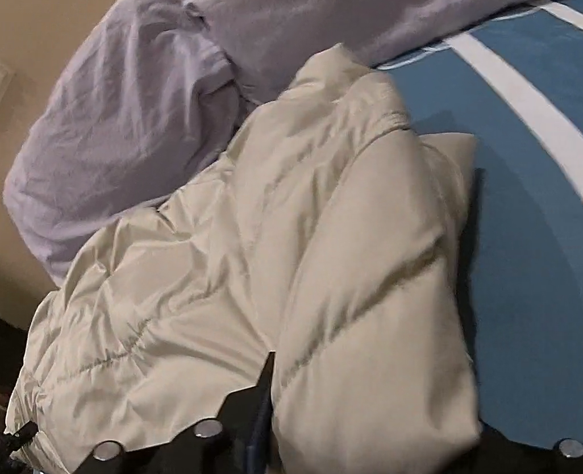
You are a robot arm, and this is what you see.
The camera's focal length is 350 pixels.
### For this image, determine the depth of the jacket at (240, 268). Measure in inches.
around 6.5 inches

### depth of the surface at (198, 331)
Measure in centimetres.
around 15.6 centimetres

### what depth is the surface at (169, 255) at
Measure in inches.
around 8.5 inches

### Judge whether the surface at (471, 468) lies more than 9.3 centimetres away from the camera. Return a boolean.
false

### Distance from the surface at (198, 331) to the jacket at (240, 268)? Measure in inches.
around 1.4 inches

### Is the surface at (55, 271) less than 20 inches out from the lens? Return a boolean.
false

